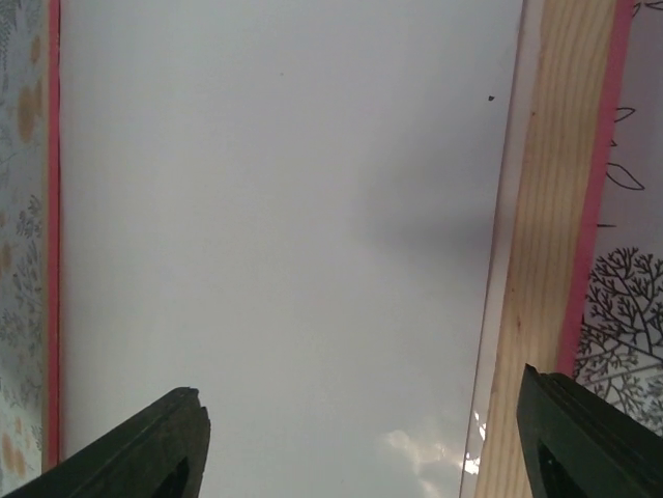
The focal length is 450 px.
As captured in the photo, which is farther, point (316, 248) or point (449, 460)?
point (316, 248)

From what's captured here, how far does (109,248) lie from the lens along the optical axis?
28.7 centimetres

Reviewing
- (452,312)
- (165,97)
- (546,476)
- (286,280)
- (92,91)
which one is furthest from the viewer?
(92,91)

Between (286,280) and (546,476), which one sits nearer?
(546,476)

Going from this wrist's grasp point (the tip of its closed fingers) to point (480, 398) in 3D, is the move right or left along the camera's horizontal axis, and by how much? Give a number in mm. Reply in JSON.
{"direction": "right", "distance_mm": 37}

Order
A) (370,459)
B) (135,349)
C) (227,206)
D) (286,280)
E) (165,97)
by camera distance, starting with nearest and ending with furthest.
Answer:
1. (370,459)
2. (286,280)
3. (227,206)
4. (165,97)
5. (135,349)

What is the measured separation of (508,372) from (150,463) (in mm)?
92

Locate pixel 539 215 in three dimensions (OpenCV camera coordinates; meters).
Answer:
(0.054, -0.009, 0.114)

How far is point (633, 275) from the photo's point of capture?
10.1 cm

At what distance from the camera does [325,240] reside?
16.5cm

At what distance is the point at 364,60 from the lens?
151mm

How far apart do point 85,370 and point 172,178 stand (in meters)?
0.177

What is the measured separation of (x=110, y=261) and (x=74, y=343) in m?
0.091

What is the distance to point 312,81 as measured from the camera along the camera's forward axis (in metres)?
0.167

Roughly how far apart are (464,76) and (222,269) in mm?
134

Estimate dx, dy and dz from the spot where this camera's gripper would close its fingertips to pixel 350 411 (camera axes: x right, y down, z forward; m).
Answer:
(0.001, 0.024, 0.066)

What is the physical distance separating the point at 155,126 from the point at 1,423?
16.88 inches

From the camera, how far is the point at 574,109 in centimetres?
10.7

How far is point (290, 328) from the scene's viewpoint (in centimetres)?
18.0

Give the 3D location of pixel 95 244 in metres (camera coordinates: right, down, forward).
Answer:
(-0.156, -0.003, 0.301)

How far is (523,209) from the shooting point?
4.59 inches

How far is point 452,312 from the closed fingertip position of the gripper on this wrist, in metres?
0.051

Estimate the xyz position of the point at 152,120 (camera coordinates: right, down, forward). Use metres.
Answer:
(-0.097, -0.069, 0.245)

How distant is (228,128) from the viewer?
0.201 m

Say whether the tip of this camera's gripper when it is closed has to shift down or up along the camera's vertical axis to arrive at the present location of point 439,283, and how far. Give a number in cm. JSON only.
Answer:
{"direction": "up", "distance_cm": 2.4}

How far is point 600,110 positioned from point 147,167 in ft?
0.730
